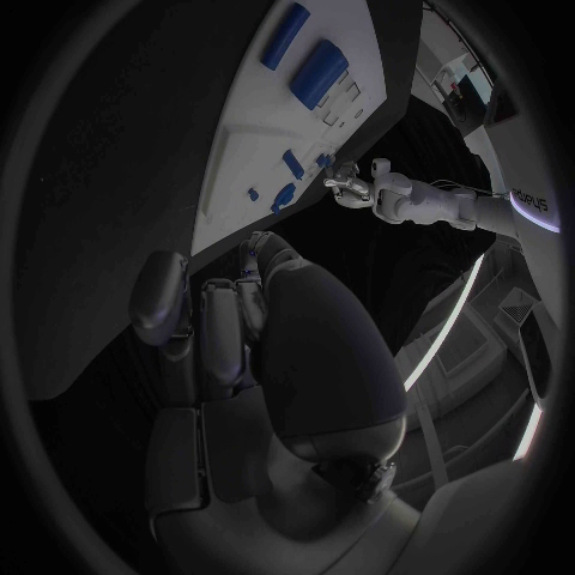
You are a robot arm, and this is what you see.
Looking at this photo, what's the depth of the spot at 363,117?
A. 0.264 m B. 0.555 m
=> A
I want to know how far the spot at 363,117 is from the spot at 406,368.
A. 0.923 m B. 3.727 m C. 0.460 m D. 1.855 m
=> B
What is the depth separation between the spot at 170,168 and the spot at 406,368, the farther of the two?
A. 1.435 m B. 2.501 m C. 0.823 m
=> B
Is the gap between the camera and the spot at 357,138 smaller than 0.2 m?
A. Yes B. No
=> B
Range to the spot at 179,185?
A. 0.066 m B. 0.272 m C. 0.134 m D. 0.552 m
=> C
Any idea how far the spot at 170,168 is from the spot at 195,236?
A. 0.121 m B. 0.238 m
=> A
Camera-to-spot at 195,236 range?
A. 0.224 m B. 0.397 m
=> A
